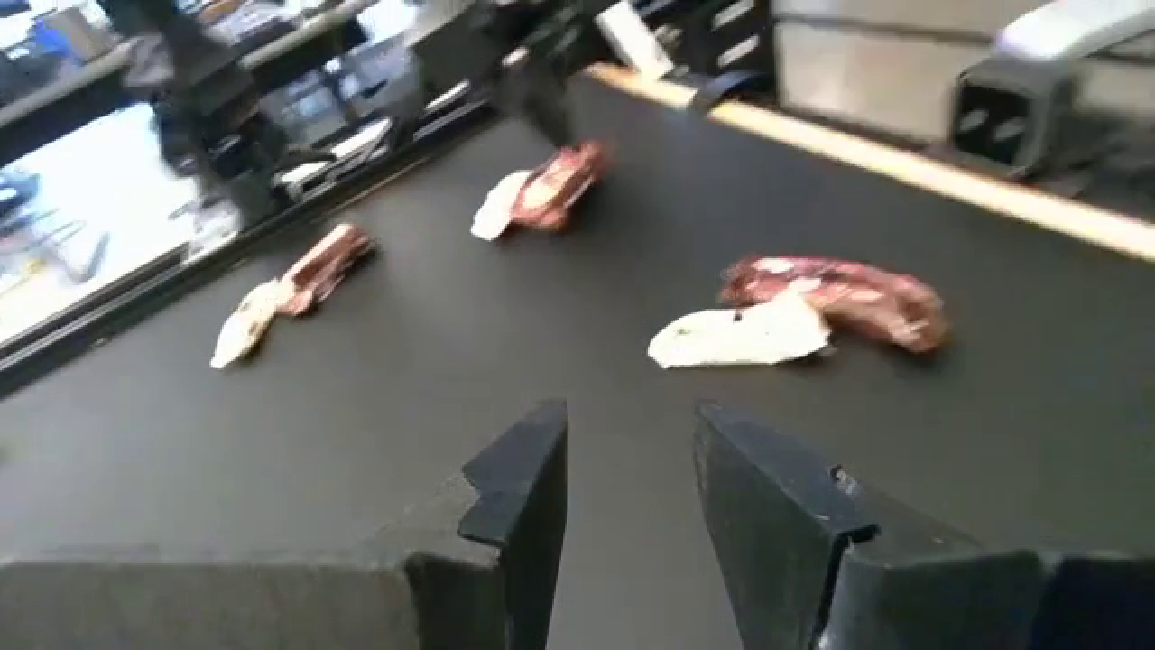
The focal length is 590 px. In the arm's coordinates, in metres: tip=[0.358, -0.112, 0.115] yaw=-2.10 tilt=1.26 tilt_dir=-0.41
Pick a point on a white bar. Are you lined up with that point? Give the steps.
White bar: pixel (740, 334)
Where the gripper would land if lowered vertically: below the picture
Offset right in the picture: about 0.029 m
Offset up in the picture: about 0.128 m
Picture right, in the arm's axes = (cos(yaw), sin(yaw)) = (cos(-2.10), sin(-2.10)) = (-0.505, -0.863)
Picture up, in the arm's axes = (-sin(yaw), cos(yaw)) = (0.863, -0.505)
Move = offset right * picture right + offset up * picture up = 0.029 * (-0.505, -0.863) + 0.128 * (0.863, -0.505) = (0.096, -0.090) m
New position = tip + move = (0.358, -0.112) + (0.096, -0.090) = (0.454, -0.202) m
Length of the move = sqrt(0.096^2 + (-0.090)^2) = 0.132 m
Lined up (within 0.02 m)? 0.132 >= 0.02, so no
